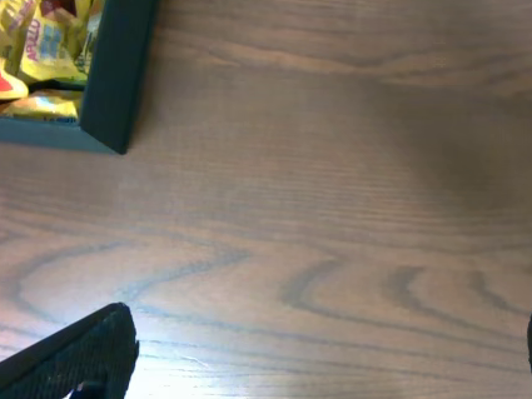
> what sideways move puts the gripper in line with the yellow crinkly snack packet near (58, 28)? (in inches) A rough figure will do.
left: 9 in
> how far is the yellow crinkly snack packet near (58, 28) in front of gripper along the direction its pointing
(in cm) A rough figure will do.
around 30 cm
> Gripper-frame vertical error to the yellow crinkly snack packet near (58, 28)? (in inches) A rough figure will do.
up: 2 in
